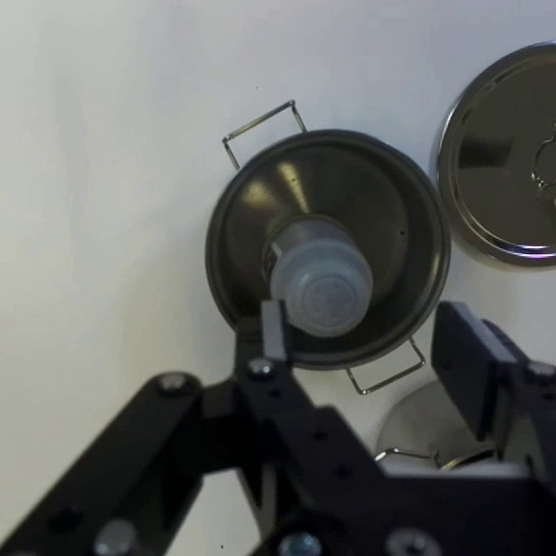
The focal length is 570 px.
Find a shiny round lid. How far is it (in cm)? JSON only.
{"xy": [552, 134], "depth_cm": 25.4}
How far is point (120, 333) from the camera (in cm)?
28.3
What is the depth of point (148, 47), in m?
0.250
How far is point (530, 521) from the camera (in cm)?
8.7
